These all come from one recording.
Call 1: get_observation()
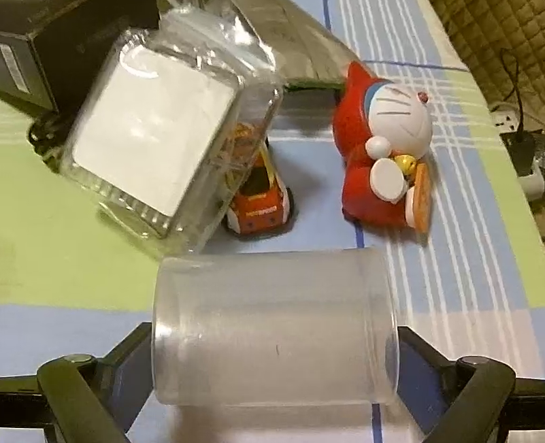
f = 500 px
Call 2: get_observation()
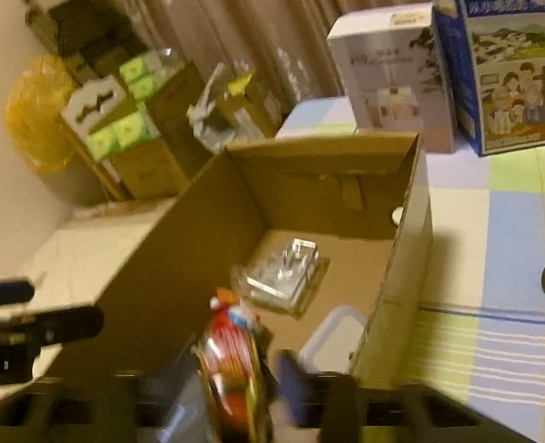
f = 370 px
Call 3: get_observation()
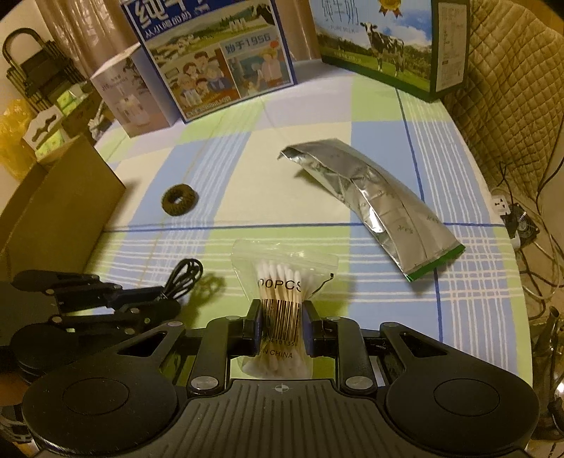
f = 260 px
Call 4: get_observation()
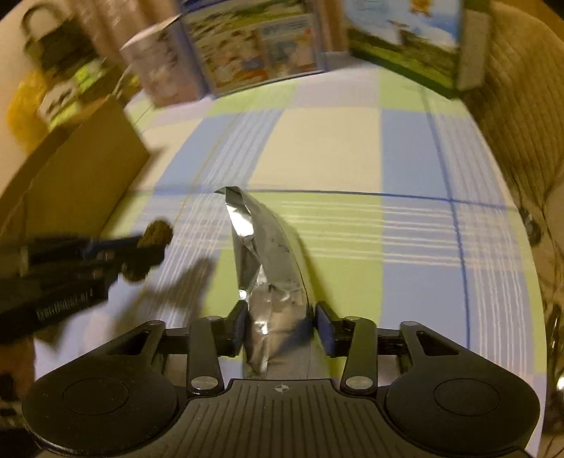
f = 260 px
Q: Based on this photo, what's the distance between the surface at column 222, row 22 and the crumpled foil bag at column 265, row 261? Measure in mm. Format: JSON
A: {"result_mm": 434}
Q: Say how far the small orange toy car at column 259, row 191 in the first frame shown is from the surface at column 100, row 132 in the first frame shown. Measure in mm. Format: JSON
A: {"result_mm": 71}
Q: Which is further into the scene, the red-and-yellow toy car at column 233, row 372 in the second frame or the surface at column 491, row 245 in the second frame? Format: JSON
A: {"result": "surface at column 491, row 245 in the second frame"}
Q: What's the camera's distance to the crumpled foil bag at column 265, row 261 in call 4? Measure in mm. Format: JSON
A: {"result_mm": 123}
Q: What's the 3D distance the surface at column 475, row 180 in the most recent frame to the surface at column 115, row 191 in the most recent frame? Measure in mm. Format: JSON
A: {"result_mm": 472}
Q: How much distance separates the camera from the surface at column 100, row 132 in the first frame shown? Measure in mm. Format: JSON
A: {"result_mm": 197}
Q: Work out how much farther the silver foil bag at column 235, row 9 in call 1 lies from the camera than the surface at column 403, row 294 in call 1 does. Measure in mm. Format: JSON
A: {"result_mm": 46}
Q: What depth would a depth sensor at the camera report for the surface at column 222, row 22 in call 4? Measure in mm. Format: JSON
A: {"result_mm": 315}
